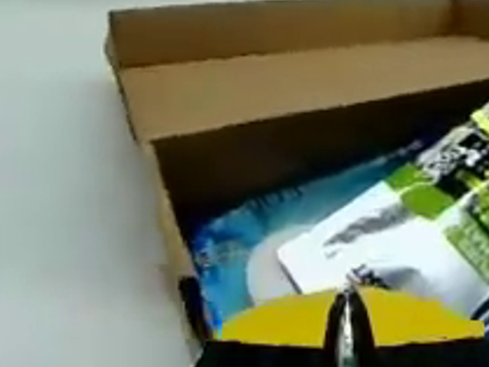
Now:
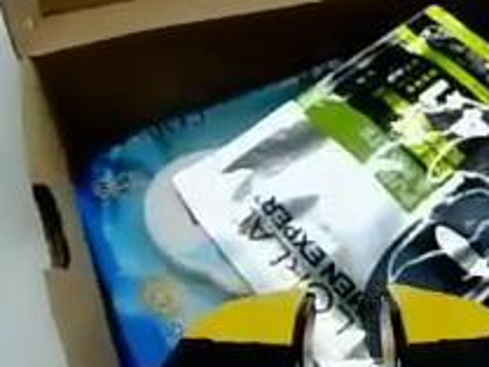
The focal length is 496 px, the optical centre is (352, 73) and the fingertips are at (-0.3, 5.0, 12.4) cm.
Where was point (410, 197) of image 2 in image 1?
out of view
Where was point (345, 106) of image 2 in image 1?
[432, 188]
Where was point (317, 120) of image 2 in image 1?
[408, 201]
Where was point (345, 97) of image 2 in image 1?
[432, 180]
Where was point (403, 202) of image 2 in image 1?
[484, 275]
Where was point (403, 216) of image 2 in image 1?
[484, 287]
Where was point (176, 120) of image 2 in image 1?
[274, 195]
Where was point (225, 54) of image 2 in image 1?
[318, 131]
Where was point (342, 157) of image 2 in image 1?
[431, 234]
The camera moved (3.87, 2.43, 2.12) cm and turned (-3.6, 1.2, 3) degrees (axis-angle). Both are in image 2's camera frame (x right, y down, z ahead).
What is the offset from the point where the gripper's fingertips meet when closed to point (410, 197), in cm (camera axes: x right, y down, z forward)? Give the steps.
In image 1: out of view, so can't triangulate
Depth by eye ~ 18.7 cm
Right of the camera = (x - centre x) * depth / focal length = (410 - 352) * 18.7 / 496 = 2.2 cm
Down from the camera = (y - centre y) * depth / focal length = (197 - 73) * 18.7 / 496 = 4.7 cm
From the fingertips = (right, down, depth) - fingertips = (2.2, 4.7, 18.7) - (-0.3, 5.0, 12.4) = (2.5, -0.3, 6.3) cm
Would the fingertips close on that exact spot? no
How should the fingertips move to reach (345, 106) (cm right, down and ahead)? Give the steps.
In image 1: (432, 188)
Lens distortion: small
Without the rotation = (432, 188) rotated by (3.6, -1.2, -3) degrees = (425, 151)
Shift in x = 425 - 345 = 80 px
Pixels from centre = 425 - 352 = 73 px
Depth = (focal length * move right - pixels from centre * move ahead) / shift = (496 * 3.87 - 73 * 2.12) / 80 = (1919.52 - 154.76) / 80 = 1764.76 / 80 = 22.1 cm
Right of the camera = (x - centre x) * depth / focal length = (345 - 352) * 22.1 / 496 = -0.3 cm
Down from the camera = (y - centre y) * depth / focal length = (106 - 73) * 22.1 / 496 = 1.5 cm
From the fingertips = (right, down, depth) - fingertips = (-0.3, 1.5, 22.1) - (-0.3, 5.0, 12.4) = (0.0, -3.5, 9.7) cm
Would the fingertips close on that exact spot? no
